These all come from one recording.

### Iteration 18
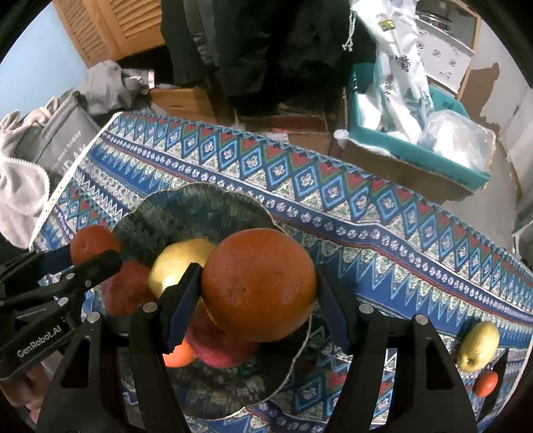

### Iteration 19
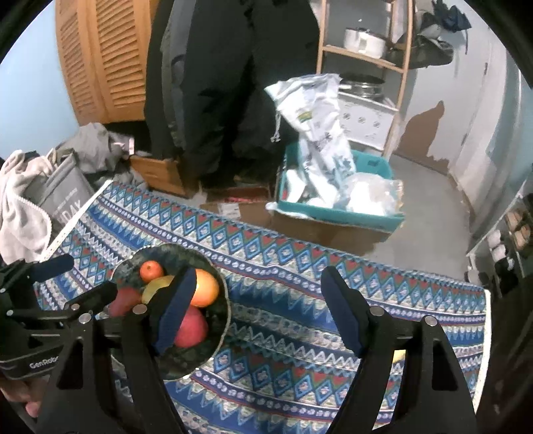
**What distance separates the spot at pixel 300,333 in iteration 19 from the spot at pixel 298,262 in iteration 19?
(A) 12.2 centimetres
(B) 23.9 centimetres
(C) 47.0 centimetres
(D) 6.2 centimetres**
(A)

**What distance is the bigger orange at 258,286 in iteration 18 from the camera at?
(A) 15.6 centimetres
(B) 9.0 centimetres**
(B)

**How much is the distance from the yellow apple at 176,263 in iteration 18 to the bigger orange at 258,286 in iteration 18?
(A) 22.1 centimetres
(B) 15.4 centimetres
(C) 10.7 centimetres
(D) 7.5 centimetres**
(C)

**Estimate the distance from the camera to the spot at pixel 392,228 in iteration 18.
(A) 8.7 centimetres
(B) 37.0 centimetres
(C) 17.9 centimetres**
(C)

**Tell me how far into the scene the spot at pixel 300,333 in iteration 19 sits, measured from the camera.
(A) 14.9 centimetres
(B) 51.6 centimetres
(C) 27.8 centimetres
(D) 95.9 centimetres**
(C)

